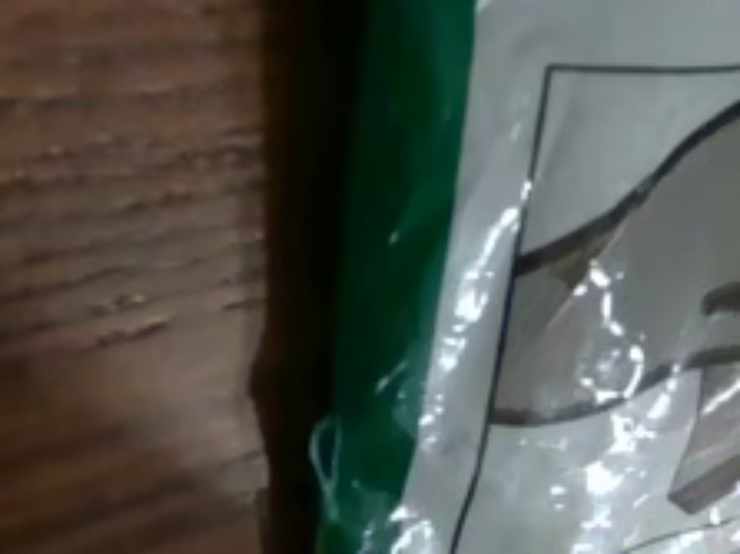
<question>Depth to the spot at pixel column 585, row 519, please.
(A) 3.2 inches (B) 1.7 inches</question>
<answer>A</answer>
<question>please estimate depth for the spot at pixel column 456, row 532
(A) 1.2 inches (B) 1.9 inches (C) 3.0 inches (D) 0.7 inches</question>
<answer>C</answer>
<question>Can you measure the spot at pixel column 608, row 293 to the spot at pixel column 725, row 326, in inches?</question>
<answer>0.5 inches</answer>
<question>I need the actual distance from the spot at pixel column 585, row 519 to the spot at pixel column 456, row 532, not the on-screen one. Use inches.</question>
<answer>0.4 inches</answer>
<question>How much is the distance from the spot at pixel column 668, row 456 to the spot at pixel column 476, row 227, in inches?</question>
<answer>1.1 inches</answer>
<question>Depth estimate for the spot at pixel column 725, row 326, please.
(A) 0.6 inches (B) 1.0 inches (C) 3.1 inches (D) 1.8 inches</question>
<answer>C</answer>
